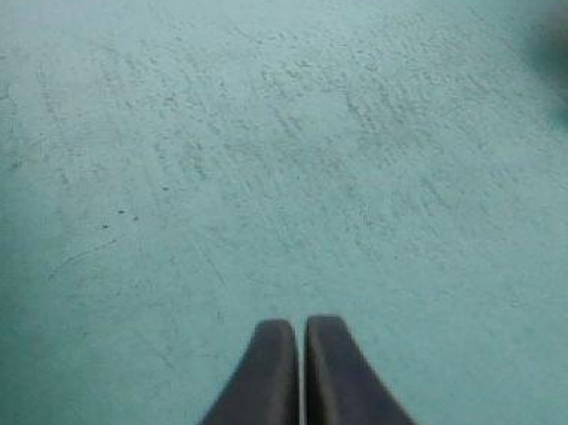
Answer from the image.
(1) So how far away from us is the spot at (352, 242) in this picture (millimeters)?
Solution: 401 mm
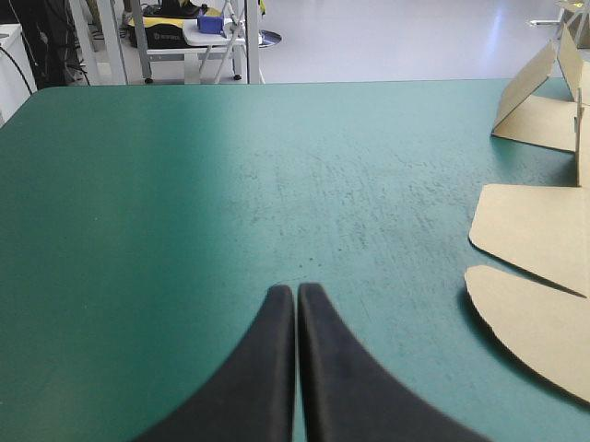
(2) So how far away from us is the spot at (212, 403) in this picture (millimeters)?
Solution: 68 mm
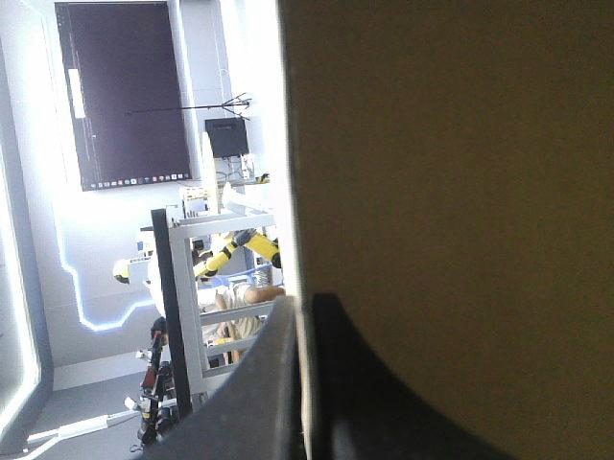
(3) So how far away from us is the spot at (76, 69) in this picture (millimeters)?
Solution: 4644 mm
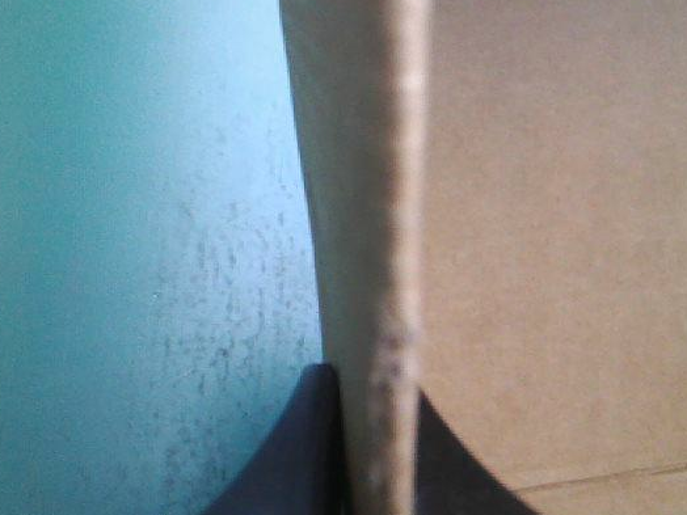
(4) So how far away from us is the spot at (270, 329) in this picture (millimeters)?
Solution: 346 mm
